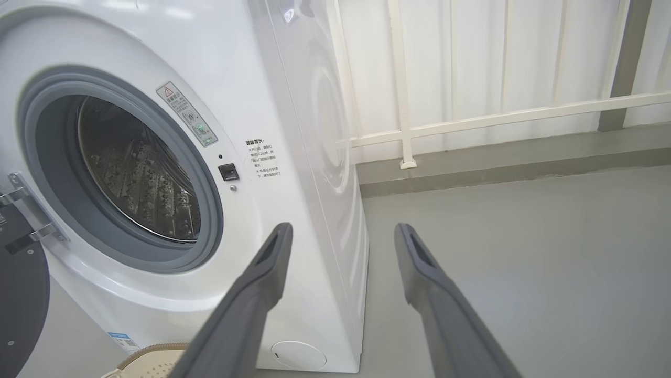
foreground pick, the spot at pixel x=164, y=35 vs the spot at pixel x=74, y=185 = spot at pixel x=164, y=35
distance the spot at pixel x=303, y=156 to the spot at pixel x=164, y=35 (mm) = 186
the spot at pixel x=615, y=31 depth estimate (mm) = 847
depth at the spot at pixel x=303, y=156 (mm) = 324
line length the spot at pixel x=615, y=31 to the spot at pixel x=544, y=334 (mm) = 1086
